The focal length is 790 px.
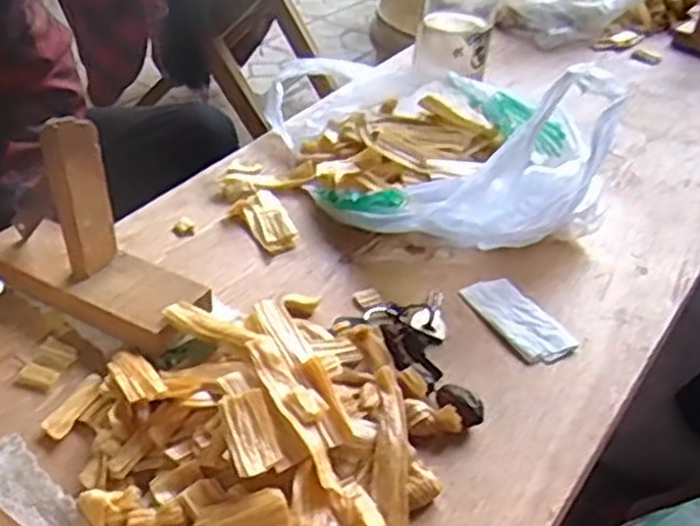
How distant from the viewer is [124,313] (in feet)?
1.627

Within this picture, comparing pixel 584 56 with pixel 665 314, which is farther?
pixel 584 56

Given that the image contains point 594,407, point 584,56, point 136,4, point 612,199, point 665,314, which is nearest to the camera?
point 594,407

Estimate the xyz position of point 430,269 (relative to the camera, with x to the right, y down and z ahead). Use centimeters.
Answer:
(6.1, 0.6, 61.9)

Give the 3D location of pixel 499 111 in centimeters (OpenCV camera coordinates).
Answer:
(12.7, -13.0, 71.0)

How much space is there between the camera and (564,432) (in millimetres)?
487

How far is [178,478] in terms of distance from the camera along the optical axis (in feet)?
1.342

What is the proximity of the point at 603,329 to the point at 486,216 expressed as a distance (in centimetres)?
12.0

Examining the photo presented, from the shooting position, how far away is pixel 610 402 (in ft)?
1.685

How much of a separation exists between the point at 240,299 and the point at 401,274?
12.7 centimetres

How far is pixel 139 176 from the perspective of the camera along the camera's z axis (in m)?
0.860

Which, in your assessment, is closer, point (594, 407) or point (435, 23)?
point (594, 407)

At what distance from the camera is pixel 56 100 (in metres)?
0.766

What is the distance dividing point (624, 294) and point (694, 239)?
114mm

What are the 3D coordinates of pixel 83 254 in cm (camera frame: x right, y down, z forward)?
(-18.0, -0.6, 51.9)

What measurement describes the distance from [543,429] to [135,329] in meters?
0.260

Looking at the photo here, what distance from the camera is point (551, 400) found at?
506mm

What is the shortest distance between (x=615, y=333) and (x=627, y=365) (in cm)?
3.4

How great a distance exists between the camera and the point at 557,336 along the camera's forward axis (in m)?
0.555

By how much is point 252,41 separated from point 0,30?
1.224 metres

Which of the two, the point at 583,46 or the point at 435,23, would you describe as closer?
the point at 435,23

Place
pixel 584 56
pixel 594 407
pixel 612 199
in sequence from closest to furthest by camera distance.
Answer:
pixel 594 407, pixel 612 199, pixel 584 56

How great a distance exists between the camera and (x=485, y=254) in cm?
62.0
